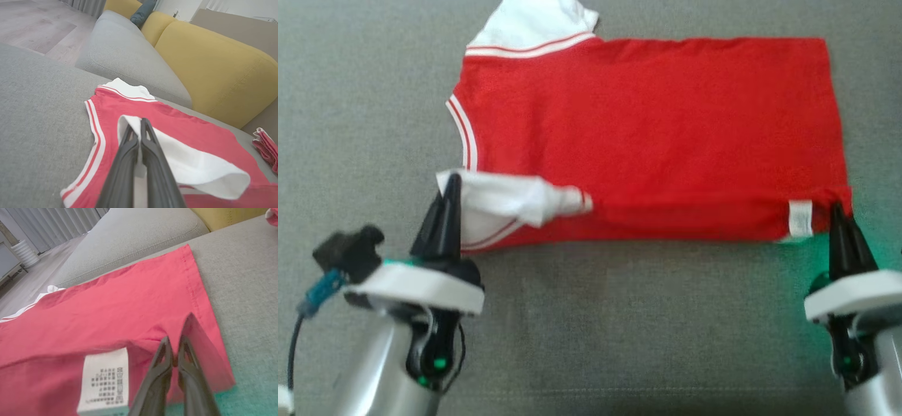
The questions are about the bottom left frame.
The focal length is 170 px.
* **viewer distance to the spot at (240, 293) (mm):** 153
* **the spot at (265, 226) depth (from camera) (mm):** 236
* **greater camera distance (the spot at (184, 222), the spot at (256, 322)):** spot at (184, 222)
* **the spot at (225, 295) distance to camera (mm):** 160
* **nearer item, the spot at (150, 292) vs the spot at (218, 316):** spot at (218, 316)
